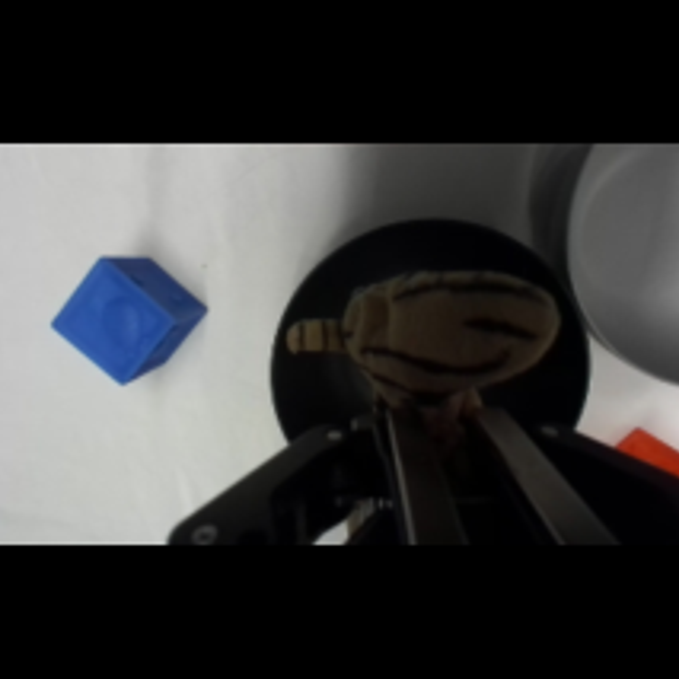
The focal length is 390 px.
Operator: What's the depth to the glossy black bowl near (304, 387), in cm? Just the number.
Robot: 24.6
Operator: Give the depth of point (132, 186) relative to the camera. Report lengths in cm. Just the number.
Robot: 26.3
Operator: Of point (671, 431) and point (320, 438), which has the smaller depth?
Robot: point (320, 438)
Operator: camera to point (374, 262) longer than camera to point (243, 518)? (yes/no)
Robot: yes
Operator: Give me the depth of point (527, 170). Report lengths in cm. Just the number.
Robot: 25.3
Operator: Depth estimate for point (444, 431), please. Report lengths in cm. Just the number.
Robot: 11.4
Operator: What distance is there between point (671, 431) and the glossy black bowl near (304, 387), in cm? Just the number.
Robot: 26.8
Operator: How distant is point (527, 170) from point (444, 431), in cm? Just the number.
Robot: 21.5
